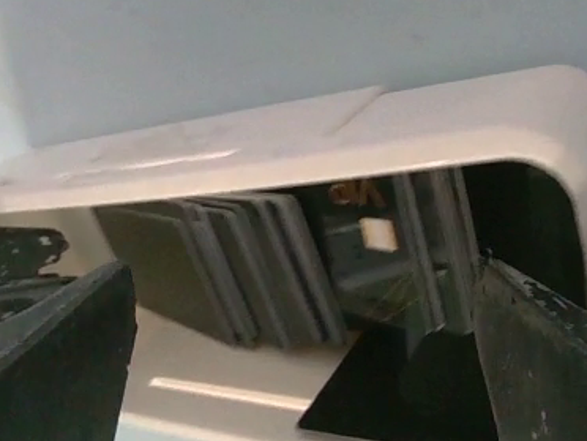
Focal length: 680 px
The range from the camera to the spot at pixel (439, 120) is 14 cm.
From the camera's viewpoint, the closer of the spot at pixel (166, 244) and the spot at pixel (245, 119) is the spot at pixel (245, 119).
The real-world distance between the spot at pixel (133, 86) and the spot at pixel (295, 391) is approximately 13 cm.
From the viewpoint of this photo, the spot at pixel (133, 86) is 25 cm away.
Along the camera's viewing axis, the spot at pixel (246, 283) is 23 cm out.
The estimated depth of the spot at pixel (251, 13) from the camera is 21 cm.
